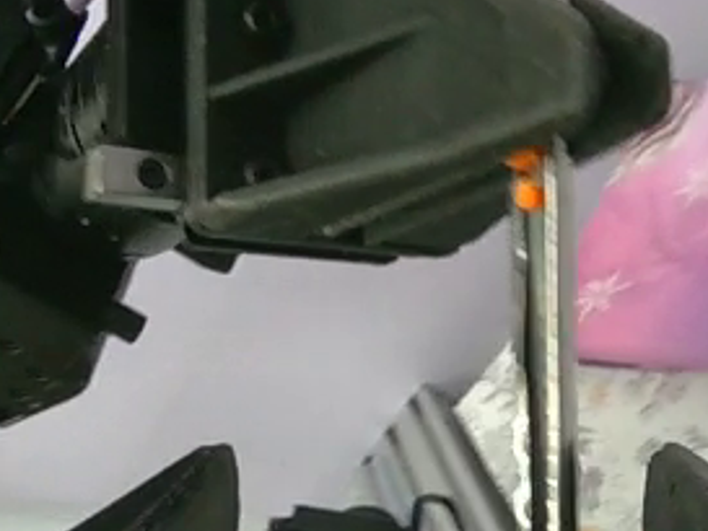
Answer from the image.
Prompt: Taking depth into account, what's the distance between point (590, 457) and point (483, 151) in cm?
Response: 45.9 cm

Prompt: I want to know how far point (483, 151) is from the camera. [cm]
Response: 14.8 cm

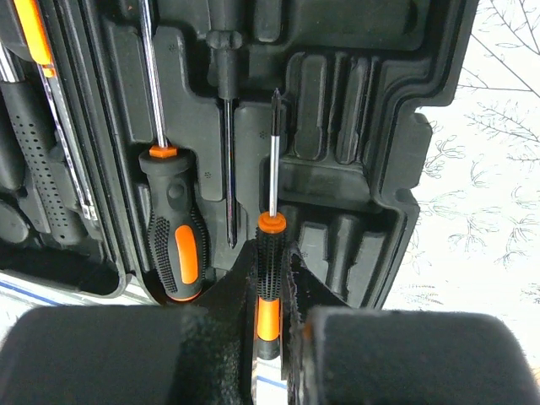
Prompt: Taking depth into account, what's the distance between point (444, 26) and point (229, 40) in cm?
Response: 7.5 cm

Prompt: I want to know how far point (153, 334) is from the camera. [cm]
Response: 3.2 cm

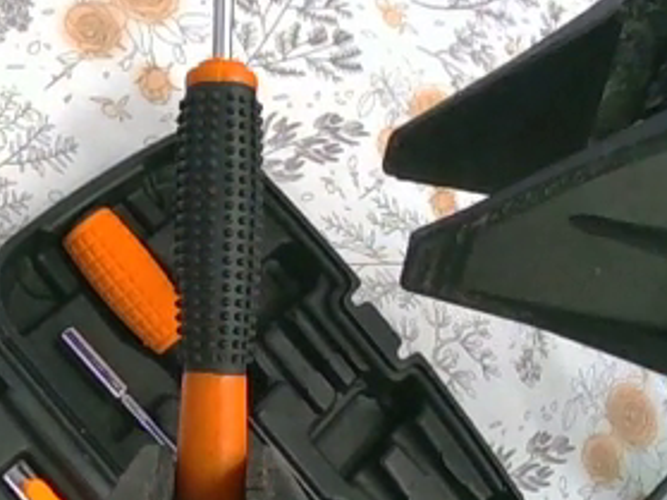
Prompt: Taking depth into account, what's the distance between point (223, 166) and point (364, 185) in cm?
Response: 36.8 cm

Prompt: I want to know how far point (20, 161) is from the camera. [cm]
Response: 39.8 cm

